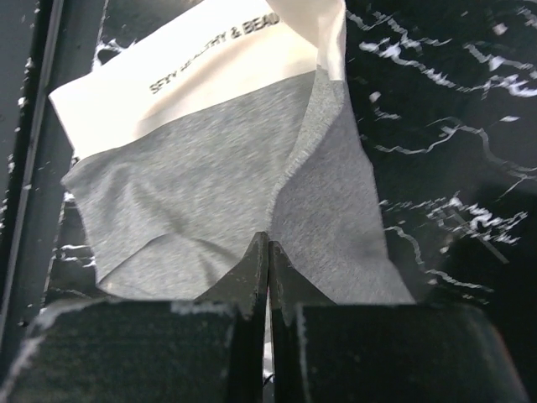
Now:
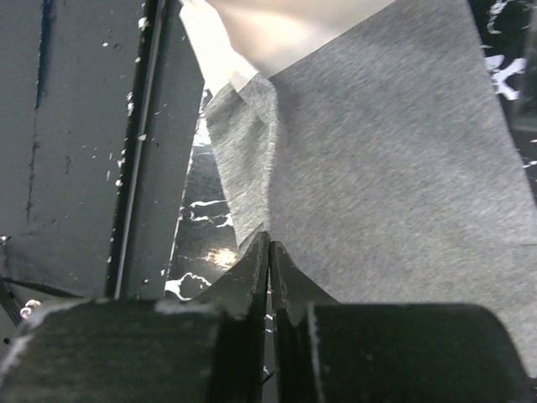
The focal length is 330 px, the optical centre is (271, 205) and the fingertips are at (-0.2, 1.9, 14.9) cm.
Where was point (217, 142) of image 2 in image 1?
[81, 200]
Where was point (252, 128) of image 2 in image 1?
[110, 192]
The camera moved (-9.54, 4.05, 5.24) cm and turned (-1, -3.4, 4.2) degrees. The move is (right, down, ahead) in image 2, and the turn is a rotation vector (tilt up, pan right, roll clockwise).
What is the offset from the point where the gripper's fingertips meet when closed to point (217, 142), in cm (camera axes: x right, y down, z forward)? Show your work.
Match in image 1: (81, 200)
Lens distortion: small
Corrected for the turn = (81, 200) rotated by (1, 3.4, -4.2) degrees = (106, 207)
Shift in x = 106 - 217 = -111 px
Pixels from centre = 106 - 271 = -165 px
Depth = (focal length * move right - pixels from centre * move ahead) / shift = (330 * (-9.54) - (-165) * 5.24) / (-111) = (-3148.2 - (-864.6)) / (-111) = -2283.6 / (-111) = 20.6 cm
Right of the camera = (x - centre x) * depth / focal length = (217 - 271) * 20.6 / 330 = -3.4 cm
Down from the camera = (y - centre y) * depth / focal length = (142 - 205) * 20.6 / 330 = -3.9 cm
Offset = (right, down, depth) - fingertips = (-3.4, -3.9, 20.6) - (-0.2, 1.9, 14.9) = (-3.2, -5.8, 5.7) cm
Between the fingers? no
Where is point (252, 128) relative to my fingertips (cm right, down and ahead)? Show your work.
Match in image 1: (110, 192)
Lens distortion: small
Corrected for the turn = (110, 192) rotated by (1, 3.4, -4.2) degrees = (133, 197)
Shift in x = 133 - 252 = -119 px
Pixels from centre = 133 - 271 = -138 px
Depth = (focal length * move right - pixels from centre * move ahead) / shift = (330 * (-9.54) - (-138) * 5.24) / (-119) = (-3148.2 - (-723.12)) / (-119) = -2425.08 / (-119) = 20.4 cm
Right of the camera = (x - centre x) * depth / focal length = (252 - 271) * 20.4 / 330 = -1.2 cm
Down from the camera = (y - centre y) * depth / focal length = (128 - 205) * 20.4 / 330 = -4.8 cm
Offset = (right, down, depth) - fingertips = (-1.2, -4.8, 20.4) - (-0.2, 1.9, 14.9) = (-1.0, -6.7, 5.5) cm
Between the fingers? no
